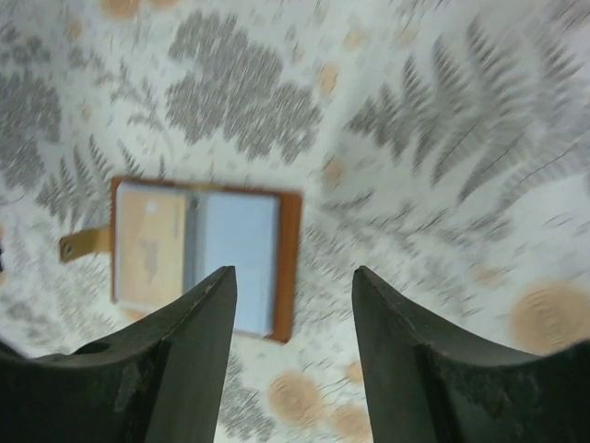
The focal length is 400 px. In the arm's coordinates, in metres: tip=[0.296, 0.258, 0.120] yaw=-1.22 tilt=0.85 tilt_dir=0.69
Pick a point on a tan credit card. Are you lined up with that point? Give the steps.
Tan credit card: pixel (151, 209)
Where the gripper would land, going straight down: (357, 241)
Gap right in the image ~ -0.148 m
Gap up in the image ~ 0.019 m
Image right, in the arm's axes = (cos(yaw), sin(yaw)) = (cos(-1.22), sin(-1.22)) = (0.344, -0.939)
Image up, in the arm's axes = (-sin(yaw), cos(yaw)) = (0.939, 0.344)
Move = gap right * image right + gap up * image up = -0.148 * (0.344, -0.939) + 0.019 * (0.939, 0.344) = (-0.033, 0.146) m
Target = tip + move = (0.296, 0.258) + (-0.033, 0.146) = (0.263, 0.404) m
Length of the move = sqrt((-0.033)**2 + 0.146**2) = 0.150 m
Lined up (within 0.02 m)? 0.150 >= 0.02, so no
